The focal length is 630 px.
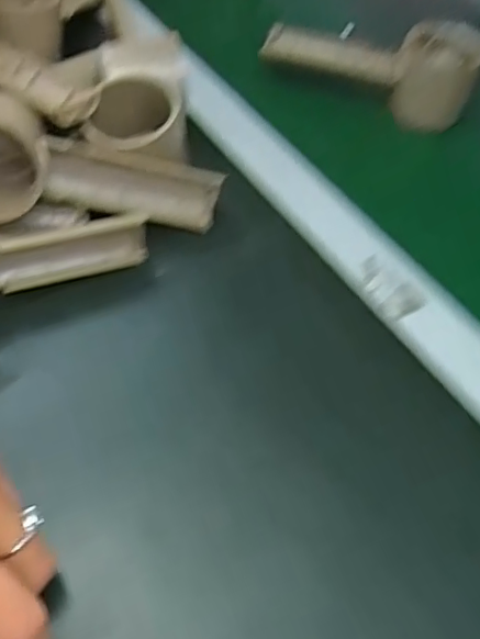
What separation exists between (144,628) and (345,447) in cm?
17.9

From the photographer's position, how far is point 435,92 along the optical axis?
467 mm

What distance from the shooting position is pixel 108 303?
1.193 ft

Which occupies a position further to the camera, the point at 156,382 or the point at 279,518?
the point at 279,518

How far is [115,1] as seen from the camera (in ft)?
1.748

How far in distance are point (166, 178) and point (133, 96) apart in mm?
54

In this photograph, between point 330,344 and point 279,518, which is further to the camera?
point 279,518

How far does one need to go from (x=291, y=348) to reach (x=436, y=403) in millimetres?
91

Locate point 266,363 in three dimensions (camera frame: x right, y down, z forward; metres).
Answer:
(0.016, 0.027, 0.379)

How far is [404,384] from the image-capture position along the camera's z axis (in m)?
0.376

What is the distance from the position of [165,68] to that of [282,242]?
0.135m

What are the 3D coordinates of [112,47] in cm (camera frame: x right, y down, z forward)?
(-8.3, -17.7, 40.9)

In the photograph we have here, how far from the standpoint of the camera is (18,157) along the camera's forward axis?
37.9 centimetres

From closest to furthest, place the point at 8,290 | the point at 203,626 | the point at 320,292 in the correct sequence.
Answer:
the point at 8,290, the point at 320,292, the point at 203,626

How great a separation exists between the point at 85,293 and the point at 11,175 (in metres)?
0.090

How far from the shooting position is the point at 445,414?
379 millimetres

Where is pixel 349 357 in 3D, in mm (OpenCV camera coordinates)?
(65, 22, 376)

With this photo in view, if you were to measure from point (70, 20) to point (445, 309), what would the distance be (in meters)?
0.354

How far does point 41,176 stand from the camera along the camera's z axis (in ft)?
1.136

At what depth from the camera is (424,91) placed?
46.7 centimetres

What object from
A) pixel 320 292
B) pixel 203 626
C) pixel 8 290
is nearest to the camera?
pixel 8 290

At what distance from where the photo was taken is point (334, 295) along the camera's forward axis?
37.9 centimetres

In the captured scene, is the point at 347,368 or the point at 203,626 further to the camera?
the point at 203,626
